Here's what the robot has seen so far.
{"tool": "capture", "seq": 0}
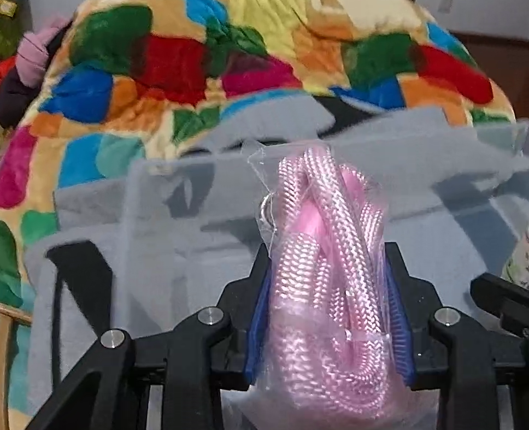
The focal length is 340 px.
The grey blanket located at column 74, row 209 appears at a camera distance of 360 mm.
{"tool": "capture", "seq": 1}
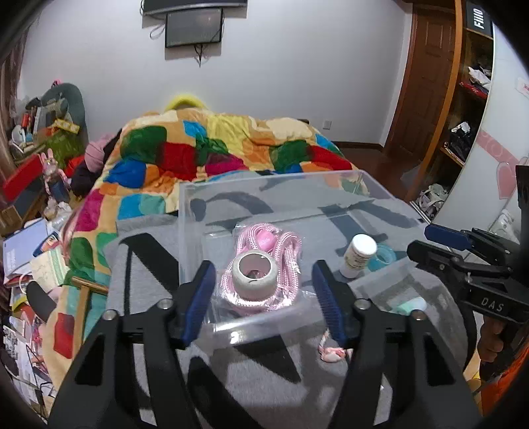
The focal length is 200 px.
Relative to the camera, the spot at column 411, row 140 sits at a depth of 1657 mm.
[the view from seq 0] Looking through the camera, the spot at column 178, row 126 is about 499 mm away.
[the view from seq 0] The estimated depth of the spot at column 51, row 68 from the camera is 496 mm.
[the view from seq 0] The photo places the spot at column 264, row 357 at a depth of 83 mm.
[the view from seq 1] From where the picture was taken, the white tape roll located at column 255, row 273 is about 168 mm away.
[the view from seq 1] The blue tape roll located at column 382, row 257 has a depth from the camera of 230 mm.
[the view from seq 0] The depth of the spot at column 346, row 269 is 96 mm.
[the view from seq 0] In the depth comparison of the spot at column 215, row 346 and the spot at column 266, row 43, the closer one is the spot at column 215, row 346.
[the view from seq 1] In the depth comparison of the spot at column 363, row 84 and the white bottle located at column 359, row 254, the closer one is the white bottle located at column 359, row 254.
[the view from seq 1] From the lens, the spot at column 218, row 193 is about 225 mm away.
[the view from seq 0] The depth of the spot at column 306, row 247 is 99 mm.
